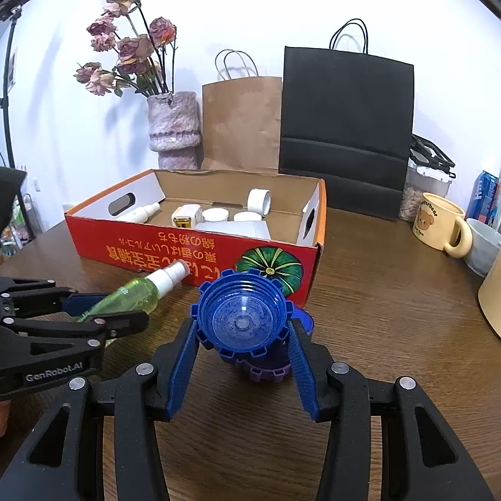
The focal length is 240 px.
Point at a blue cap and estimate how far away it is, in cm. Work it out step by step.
Pixel: (242, 312)
Edge pixels: (191, 315), (292, 312)
Apparent size = √((292 − 191)² + (315 − 312)²) = 101 px
Physical size ≈ 5.2 cm
Depth = focal length × physical size ÷ apparent size = 240 × 5.2 ÷ 101 = 12.4 cm
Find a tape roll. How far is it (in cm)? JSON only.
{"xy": [259, 199], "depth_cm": 35.6}
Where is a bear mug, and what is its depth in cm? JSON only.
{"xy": [439, 223], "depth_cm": 29.1}
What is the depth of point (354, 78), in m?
0.293
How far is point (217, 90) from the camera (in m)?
0.449
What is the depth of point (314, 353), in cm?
8.5
